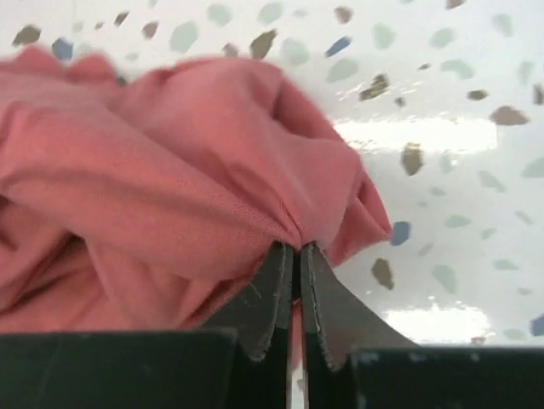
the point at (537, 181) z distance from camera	0.27 m.
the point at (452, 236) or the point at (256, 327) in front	The point at (256, 327).
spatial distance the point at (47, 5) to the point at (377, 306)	0.28 m.
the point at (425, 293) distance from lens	0.28 m.
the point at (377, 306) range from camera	0.28 m.
